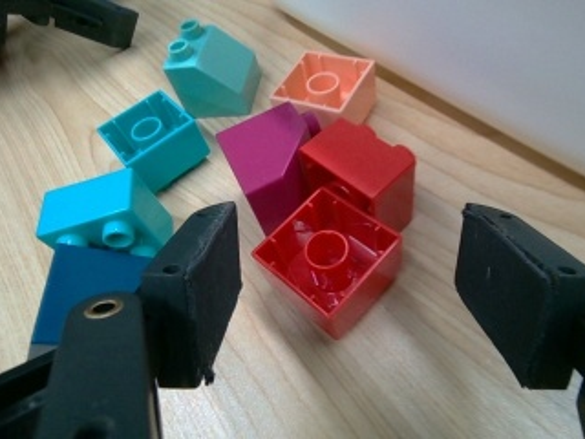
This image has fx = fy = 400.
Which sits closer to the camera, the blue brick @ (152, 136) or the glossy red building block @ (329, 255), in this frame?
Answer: The glossy red building block
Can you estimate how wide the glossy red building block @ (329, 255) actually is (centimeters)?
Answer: ~3.5 cm
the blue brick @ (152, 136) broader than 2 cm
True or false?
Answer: True
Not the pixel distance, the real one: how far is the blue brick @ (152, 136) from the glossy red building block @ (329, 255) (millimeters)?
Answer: ~89 mm
